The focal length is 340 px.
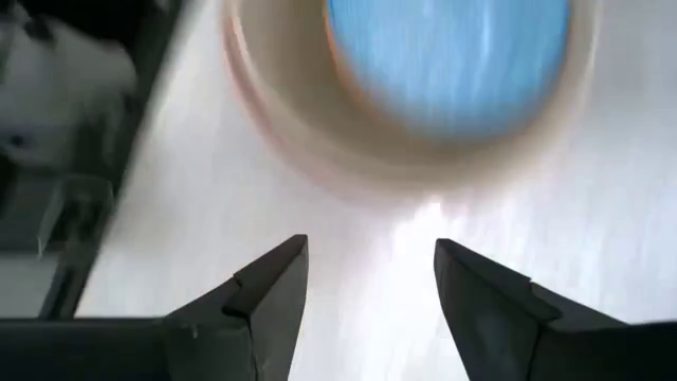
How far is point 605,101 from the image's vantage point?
261mm

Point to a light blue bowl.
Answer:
[455, 53]

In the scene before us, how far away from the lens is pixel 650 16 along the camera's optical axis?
0.890 feet

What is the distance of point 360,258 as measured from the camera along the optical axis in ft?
0.78

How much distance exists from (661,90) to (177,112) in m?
0.36

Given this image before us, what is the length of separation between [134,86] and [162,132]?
0.121 feet

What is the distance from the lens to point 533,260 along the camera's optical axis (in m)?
0.25

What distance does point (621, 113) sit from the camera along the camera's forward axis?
0.26 meters

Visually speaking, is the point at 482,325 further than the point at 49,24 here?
No

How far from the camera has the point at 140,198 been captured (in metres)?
0.23

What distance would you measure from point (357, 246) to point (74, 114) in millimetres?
207

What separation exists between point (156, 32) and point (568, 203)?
326 millimetres

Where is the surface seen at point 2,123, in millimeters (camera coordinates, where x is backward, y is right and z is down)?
(-217, -214, -44)

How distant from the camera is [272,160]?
23.7 centimetres

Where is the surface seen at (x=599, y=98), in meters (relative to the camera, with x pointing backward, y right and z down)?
(-0.260, 0.200, -0.071)

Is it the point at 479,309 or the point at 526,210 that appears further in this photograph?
the point at 526,210

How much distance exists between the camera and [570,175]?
26.0cm
